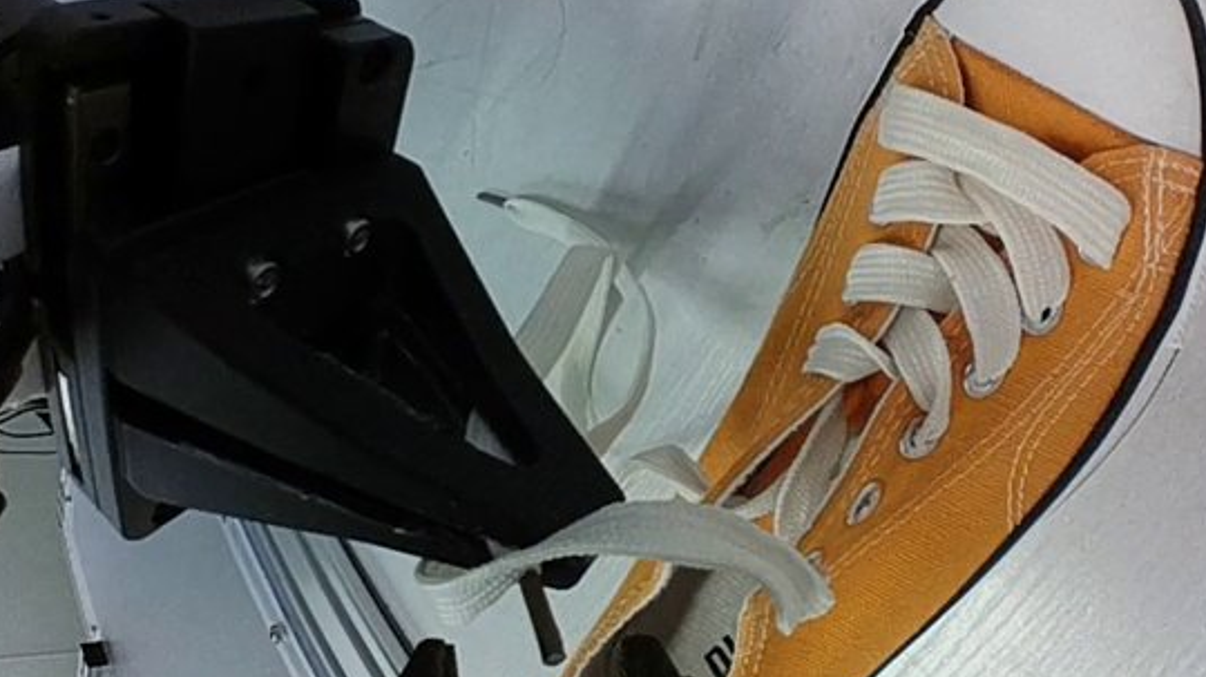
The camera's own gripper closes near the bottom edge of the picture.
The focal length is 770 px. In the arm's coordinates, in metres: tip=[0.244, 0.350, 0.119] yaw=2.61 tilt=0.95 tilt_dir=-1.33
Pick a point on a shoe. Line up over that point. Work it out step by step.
Shoe: at (1003, 385)
Going straight down, the gripper lands at: (874, 525)
Gap right in the picture: about 0.042 m
Gap up in the picture: about 0.035 m
Picture right, in the arm's axes = (cos(yaw), sin(yaw)) = (cos(2.61), sin(2.61)) = (-0.862, 0.507)
Picture up, in the arm's axes = (-sin(yaw), cos(yaw)) = (-0.507, -0.862)
Move = gap right * picture right + gap up * picture up = 0.042 * (-0.862, 0.507) + 0.035 * (-0.507, -0.862) = (-0.054, -0.009) m
Goal = tip + move = (0.244, 0.350) + (-0.054, -0.009) = (0.190, 0.341) m
Length of the move = sqrt((-0.054)^2 + (-0.009)^2) = 0.055 m
Lined up before the move (within 0.02 m)? 0.055 >= 0.02, so no
